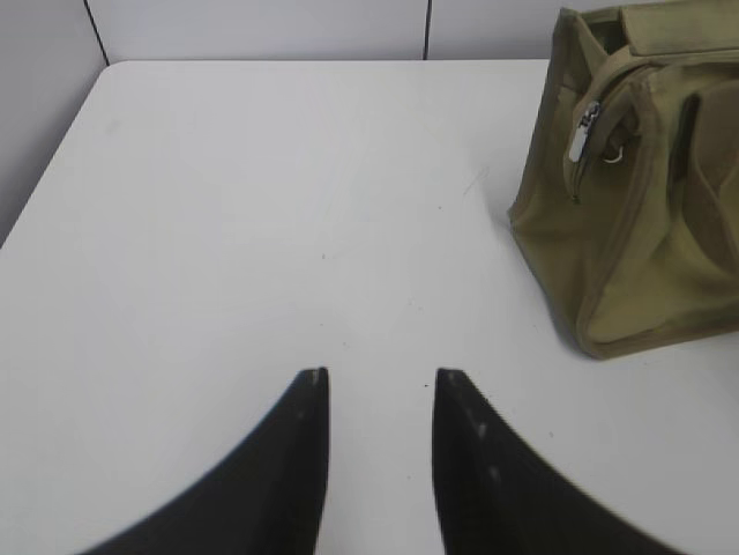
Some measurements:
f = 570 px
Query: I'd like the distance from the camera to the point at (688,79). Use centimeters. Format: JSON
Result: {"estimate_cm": 30.5}
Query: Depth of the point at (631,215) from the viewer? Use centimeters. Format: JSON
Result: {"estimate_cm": 33.7}
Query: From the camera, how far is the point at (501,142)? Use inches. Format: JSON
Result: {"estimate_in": 22.7}
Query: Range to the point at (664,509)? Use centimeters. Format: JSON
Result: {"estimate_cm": 33.6}
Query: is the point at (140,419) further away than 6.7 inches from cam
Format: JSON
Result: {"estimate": true}
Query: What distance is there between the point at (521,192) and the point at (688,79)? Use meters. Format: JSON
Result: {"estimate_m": 0.157}
